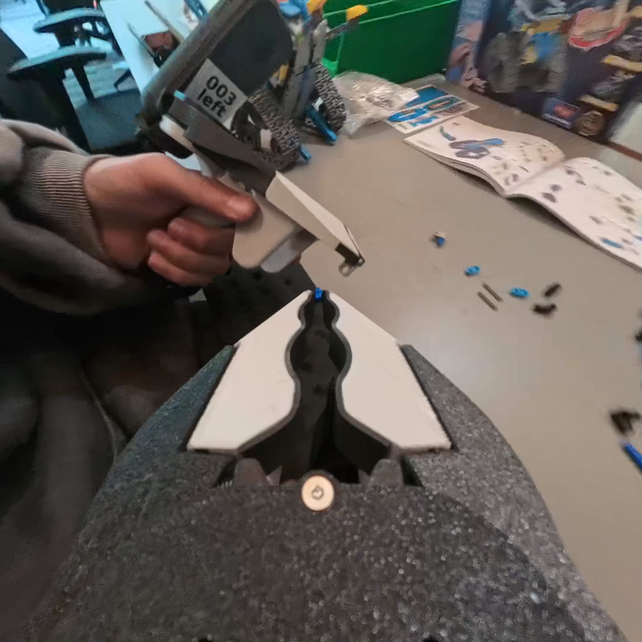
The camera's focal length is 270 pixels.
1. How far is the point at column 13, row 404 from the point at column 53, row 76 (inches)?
41.0 in
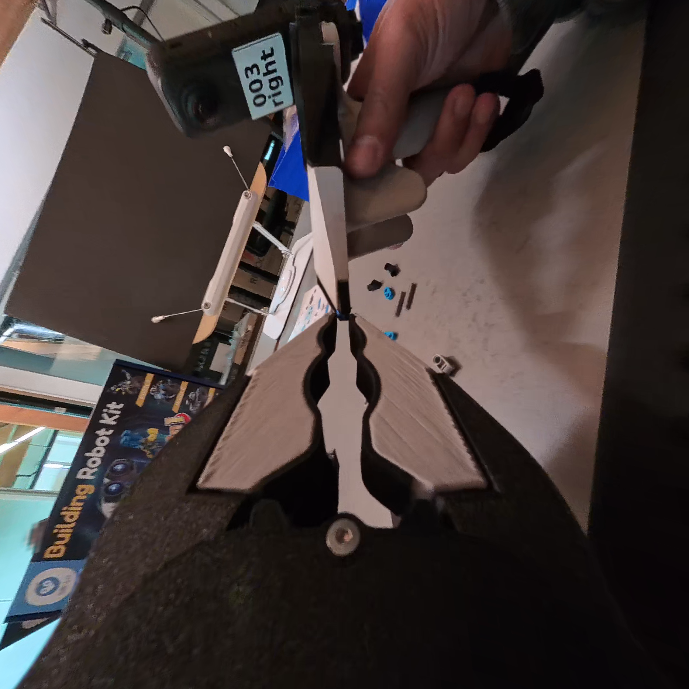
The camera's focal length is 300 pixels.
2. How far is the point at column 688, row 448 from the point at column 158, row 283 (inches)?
22.9 in
